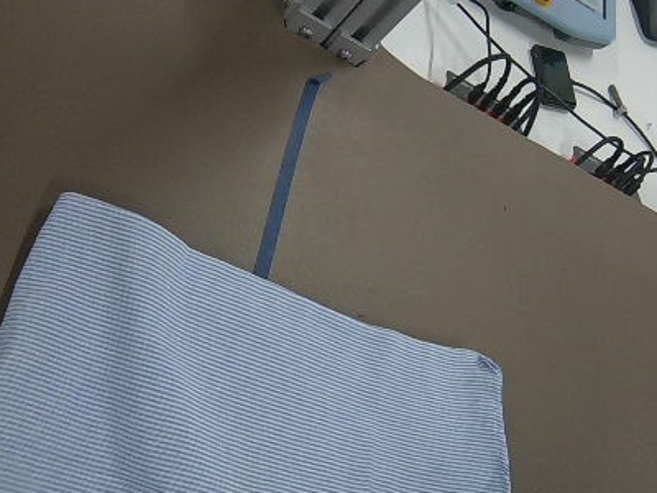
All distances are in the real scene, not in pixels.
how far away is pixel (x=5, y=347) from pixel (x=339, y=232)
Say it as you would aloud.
twenty-two centimetres

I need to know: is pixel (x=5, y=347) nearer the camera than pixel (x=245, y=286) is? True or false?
true

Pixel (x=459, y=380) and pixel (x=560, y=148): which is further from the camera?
pixel (x=560, y=148)

